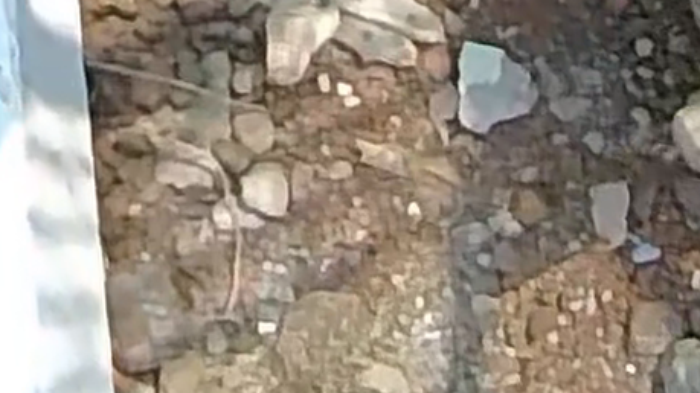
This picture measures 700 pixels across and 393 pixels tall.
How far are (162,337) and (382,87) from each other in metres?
0.202

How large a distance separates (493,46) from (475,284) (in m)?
0.153

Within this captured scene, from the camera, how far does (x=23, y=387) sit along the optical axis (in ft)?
1.891

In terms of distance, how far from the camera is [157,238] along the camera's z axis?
723 mm

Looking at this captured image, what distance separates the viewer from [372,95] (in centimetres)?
73.4

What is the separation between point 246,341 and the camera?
0.710m

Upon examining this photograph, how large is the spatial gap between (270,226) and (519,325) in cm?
16.5

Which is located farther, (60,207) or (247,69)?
(247,69)

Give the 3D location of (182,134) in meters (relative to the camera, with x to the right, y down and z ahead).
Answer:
(-0.102, -0.039, 0.727)

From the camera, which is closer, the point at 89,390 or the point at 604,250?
the point at 89,390

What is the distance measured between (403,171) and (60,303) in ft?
0.723

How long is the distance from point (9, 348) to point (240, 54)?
0.248m

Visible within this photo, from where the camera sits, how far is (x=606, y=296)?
69.5cm

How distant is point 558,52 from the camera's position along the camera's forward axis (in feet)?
2.377

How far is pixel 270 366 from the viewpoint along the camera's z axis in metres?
0.705

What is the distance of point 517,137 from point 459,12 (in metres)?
0.090

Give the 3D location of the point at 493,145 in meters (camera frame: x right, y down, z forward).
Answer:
(0.090, -0.032, 0.716)

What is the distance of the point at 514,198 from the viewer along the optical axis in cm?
70.8

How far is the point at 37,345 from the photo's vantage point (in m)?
0.583

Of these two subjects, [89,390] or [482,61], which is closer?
[89,390]

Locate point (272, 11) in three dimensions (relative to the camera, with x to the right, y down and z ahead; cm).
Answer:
(-4.7, -11.4, 70.8)
